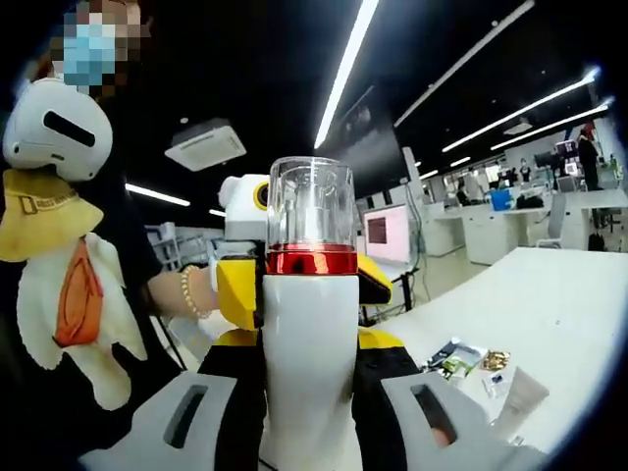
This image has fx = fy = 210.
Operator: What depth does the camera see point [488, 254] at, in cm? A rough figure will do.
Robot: It's about 198cm away.
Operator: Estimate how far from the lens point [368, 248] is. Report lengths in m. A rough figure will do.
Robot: Its depth is about 1.00m.
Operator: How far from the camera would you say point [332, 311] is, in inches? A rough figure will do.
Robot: Its depth is about 3in.
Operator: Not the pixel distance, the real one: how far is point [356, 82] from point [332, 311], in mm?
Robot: About 2907mm.
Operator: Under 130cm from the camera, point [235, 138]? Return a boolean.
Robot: False
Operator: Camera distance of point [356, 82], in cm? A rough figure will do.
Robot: Somewhere near 209cm.
